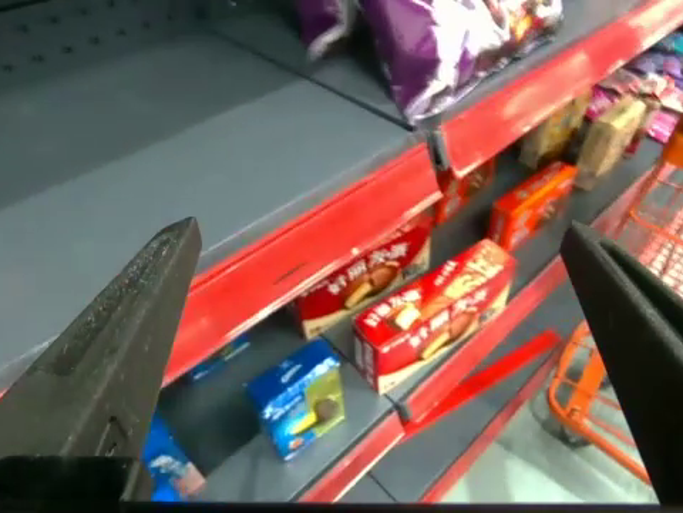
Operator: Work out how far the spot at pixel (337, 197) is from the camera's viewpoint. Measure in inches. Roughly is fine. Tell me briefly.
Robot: The range from the camera to the spot at pixel (337, 197) is 11 inches.
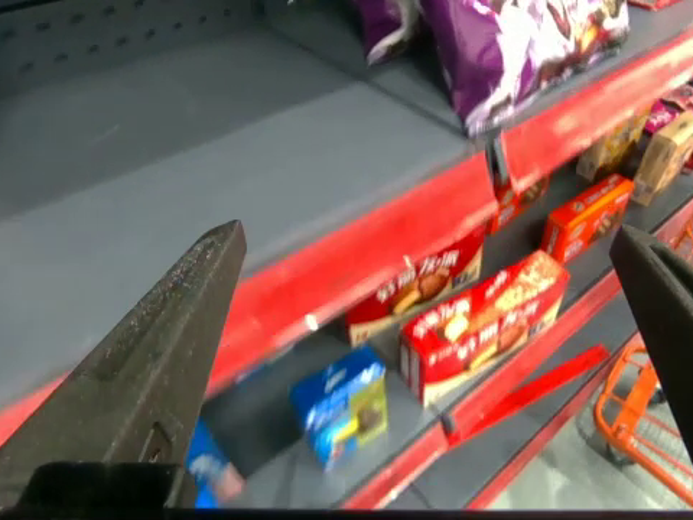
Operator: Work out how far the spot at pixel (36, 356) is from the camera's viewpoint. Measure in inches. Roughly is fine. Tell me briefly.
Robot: The range from the camera to the spot at pixel (36, 356) is 9 inches.
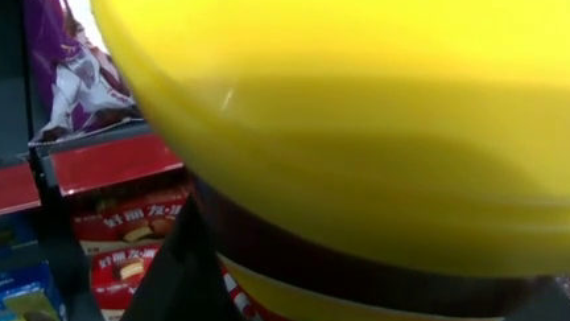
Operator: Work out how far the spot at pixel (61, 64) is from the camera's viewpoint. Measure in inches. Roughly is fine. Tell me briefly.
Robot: The range from the camera to the spot at pixel (61, 64) is 14 inches.
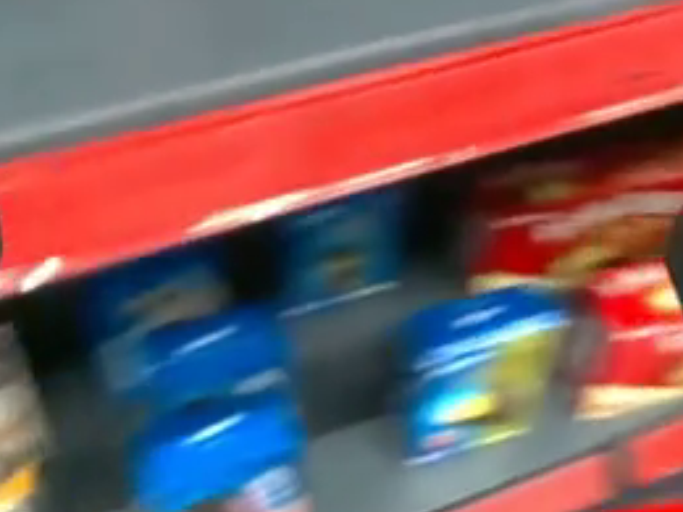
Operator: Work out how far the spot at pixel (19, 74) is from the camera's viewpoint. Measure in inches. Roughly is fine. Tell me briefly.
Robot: The range from the camera to the spot at pixel (19, 74) is 12 inches.
